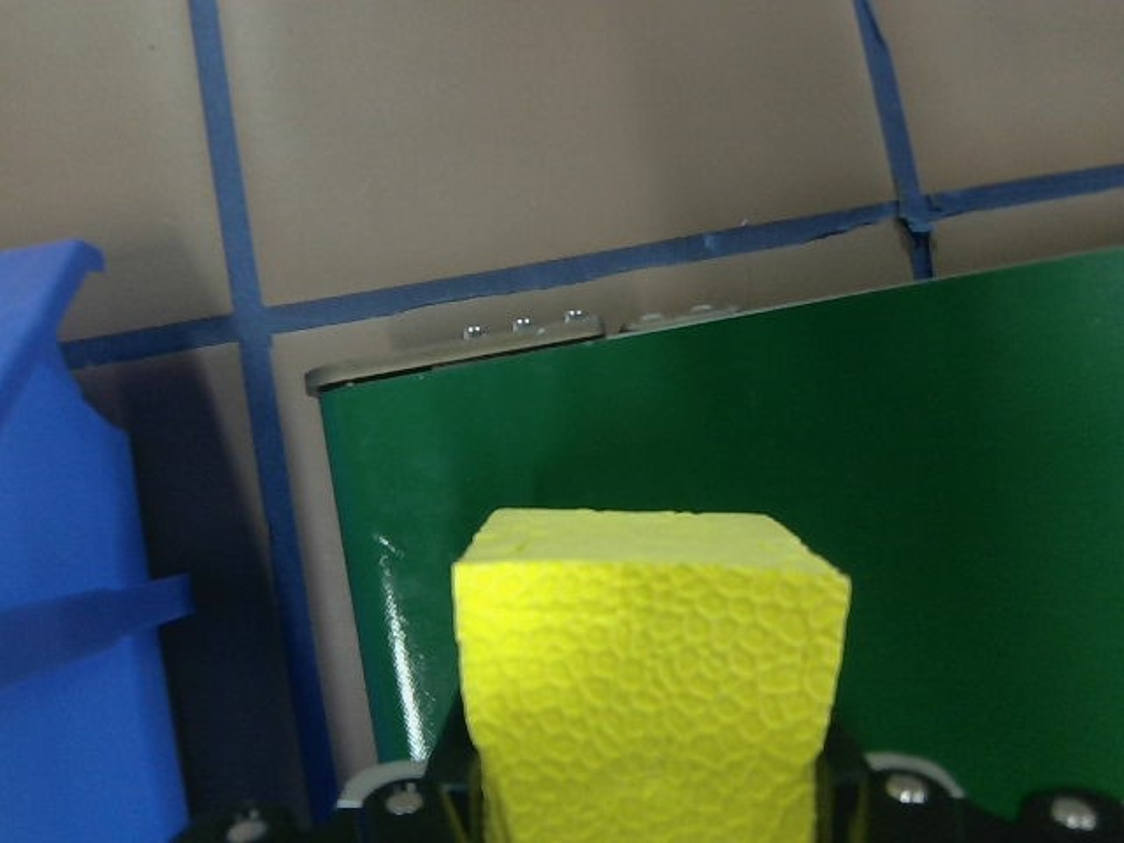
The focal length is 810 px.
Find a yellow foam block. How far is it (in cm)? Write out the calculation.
Position in the image: (650, 654)
Opposite edges: (462, 676), (836, 676)
Size in the image = 836 - 462 = 374 px
Actual size: about 5.9 cm
Distance = focal length * actual size / size in the image = 810 * 5.9 / 374 = 12.8 cm
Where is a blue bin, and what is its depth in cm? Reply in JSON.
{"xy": [88, 742], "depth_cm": 20.6}
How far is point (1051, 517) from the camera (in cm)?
22.3
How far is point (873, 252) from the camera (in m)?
0.299
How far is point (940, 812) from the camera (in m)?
0.107
